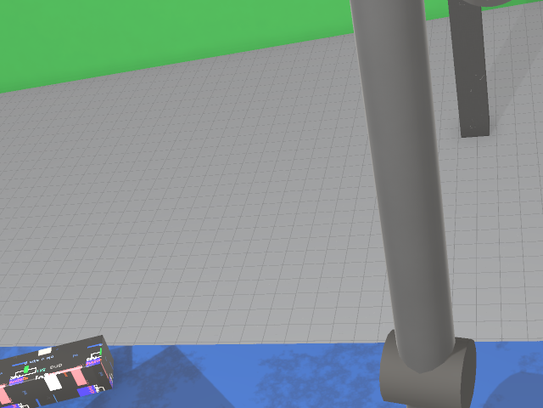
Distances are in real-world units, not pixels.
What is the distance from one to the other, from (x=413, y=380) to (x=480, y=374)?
19.2 centimetres

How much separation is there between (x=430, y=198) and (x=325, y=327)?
4.955ft

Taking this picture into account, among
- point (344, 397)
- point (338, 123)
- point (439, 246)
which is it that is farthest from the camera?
point (338, 123)

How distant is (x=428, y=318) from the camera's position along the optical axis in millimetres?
642

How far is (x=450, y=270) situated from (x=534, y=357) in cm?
131.3

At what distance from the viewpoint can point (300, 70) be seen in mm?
3170

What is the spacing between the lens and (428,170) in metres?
0.58

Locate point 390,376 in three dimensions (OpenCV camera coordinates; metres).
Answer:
(0.093, 0.135, 0.682)

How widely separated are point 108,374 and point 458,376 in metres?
0.41

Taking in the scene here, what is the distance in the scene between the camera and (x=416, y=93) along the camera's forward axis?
0.55m

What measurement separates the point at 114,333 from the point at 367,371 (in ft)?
4.72

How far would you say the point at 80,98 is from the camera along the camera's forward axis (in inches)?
132.79

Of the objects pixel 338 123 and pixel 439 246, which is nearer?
pixel 439 246

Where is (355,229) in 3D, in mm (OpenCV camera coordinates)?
(226, 70, 2353)

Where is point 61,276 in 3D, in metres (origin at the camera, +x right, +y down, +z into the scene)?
(-0.593, 0.205, 2.460)

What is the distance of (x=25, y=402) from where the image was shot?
3.033 feet

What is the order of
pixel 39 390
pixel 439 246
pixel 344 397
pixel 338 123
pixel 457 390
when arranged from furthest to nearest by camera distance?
pixel 338 123, pixel 39 390, pixel 344 397, pixel 457 390, pixel 439 246

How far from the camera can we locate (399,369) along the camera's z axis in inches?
26.75

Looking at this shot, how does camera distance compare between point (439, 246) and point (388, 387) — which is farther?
point (388, 387)

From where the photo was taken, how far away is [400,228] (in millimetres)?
604

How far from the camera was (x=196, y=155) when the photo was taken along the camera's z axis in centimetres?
284.0

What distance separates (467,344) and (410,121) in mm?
208
